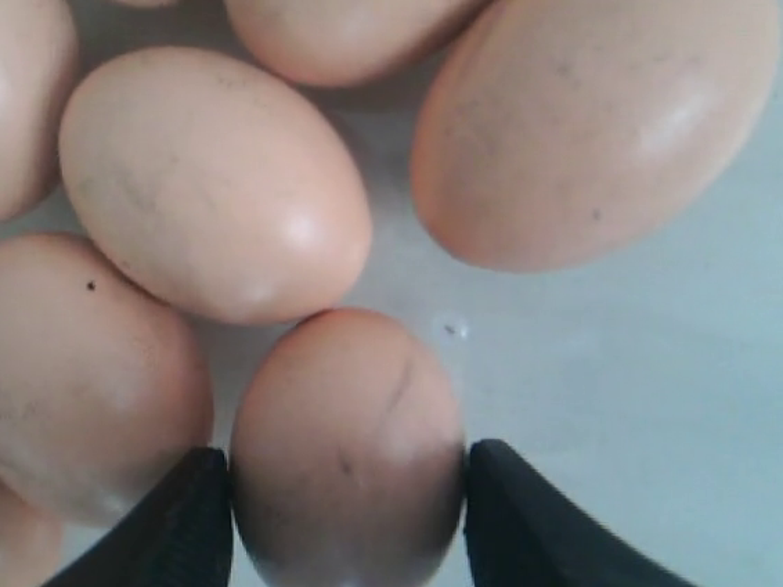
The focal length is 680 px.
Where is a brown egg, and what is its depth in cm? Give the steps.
Position in the image: (347, 449)
Endpoints: (233, 466), (462, 466)
Span in pixels = 462 − 233 = 229 px
Real span ≈ 3.8 cm
Distance = focal length × real span / span in pixels = 680 × 3.8 / 229 = 11.3 cm
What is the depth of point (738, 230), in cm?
13.6
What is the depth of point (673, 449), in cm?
14.5
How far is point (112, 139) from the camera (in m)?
0.110
